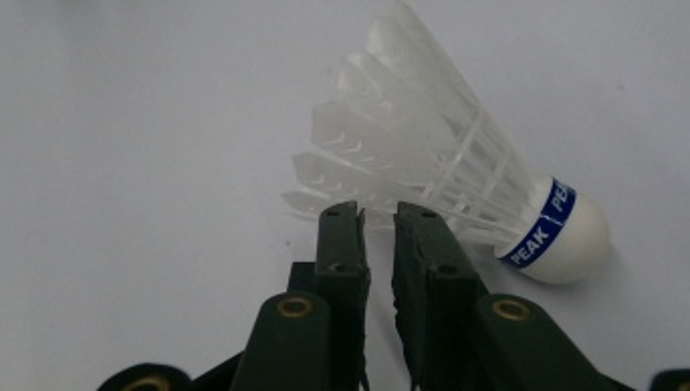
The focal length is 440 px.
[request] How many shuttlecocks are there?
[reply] There is one shuttlecock.
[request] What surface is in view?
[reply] A plain, pale grey-white surface.
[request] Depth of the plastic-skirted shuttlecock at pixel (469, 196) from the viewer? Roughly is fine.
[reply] Roughly 11 centimeters from the viewpoint.
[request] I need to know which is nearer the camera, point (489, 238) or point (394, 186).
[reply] I'd say point (489, 238).
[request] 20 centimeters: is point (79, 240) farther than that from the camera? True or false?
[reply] False
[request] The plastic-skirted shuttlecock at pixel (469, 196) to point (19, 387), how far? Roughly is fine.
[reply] I get 15 centimeters.
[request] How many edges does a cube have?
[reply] A cube has twelve edges.
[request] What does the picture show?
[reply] A white shuttlecock with a blue band marked PEAK lies on a pale surface, with a dark gripper's two jaws in front of it.
